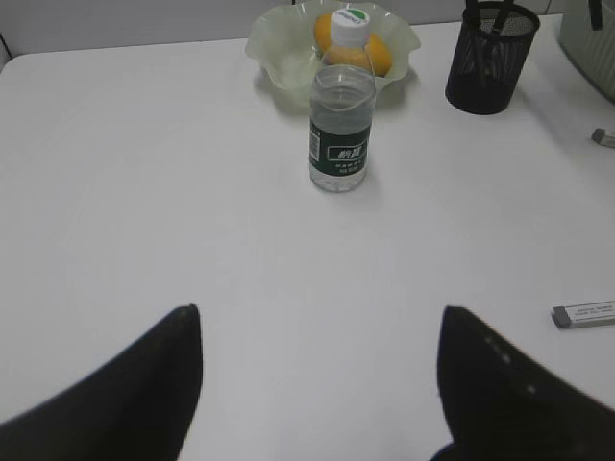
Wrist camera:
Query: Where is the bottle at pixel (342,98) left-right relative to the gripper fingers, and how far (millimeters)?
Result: 25 mm to the right.
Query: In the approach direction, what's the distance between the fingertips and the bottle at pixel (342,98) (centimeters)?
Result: 31.2 cm.
